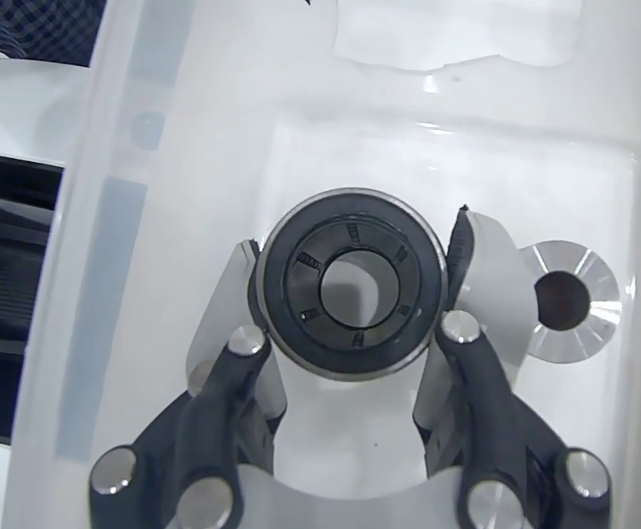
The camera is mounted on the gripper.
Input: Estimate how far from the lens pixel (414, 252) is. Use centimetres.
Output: 10.6
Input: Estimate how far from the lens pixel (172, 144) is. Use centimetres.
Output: 11.4
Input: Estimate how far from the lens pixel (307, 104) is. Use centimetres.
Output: 17.2
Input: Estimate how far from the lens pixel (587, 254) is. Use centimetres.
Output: 10.7
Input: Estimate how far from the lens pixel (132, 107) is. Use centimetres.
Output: 9.0
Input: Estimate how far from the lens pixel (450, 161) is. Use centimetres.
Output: 16.5
